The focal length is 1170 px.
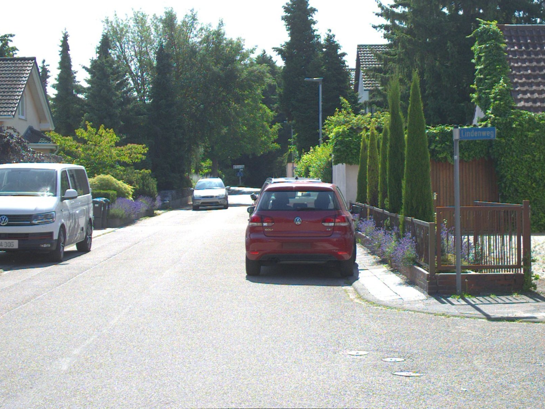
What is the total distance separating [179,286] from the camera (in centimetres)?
1690

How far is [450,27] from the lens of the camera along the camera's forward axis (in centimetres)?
5491

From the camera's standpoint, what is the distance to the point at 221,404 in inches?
317

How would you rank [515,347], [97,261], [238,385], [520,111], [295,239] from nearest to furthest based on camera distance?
[238,385]
[515,347]
[295,239]
[97,261]
[520,111]

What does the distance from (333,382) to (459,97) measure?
47.7m

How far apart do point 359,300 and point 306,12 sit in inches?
2203

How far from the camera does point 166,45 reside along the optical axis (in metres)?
64.1

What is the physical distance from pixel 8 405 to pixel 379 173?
16.7 meters

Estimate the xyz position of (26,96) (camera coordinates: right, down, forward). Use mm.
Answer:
(-9711, -4233, 45987)

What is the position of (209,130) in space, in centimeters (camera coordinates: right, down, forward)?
(-373, -434, 6934)

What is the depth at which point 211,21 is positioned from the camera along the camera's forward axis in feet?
220

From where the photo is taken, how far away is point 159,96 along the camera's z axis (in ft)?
211

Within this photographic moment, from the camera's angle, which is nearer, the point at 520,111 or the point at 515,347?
the point at 515,347

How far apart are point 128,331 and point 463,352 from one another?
3.49m

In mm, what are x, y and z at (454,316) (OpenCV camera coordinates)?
(2100, 1287, 13481)

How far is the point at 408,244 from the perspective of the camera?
57.3ft

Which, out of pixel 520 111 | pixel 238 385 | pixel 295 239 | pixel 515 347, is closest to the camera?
pixel 238 385

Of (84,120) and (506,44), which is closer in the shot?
(506,44)

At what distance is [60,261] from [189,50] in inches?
1771

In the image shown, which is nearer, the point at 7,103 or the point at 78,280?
the point at 78,280

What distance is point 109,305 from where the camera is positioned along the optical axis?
1465cm

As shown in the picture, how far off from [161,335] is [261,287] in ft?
17.2

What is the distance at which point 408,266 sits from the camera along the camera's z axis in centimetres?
1688
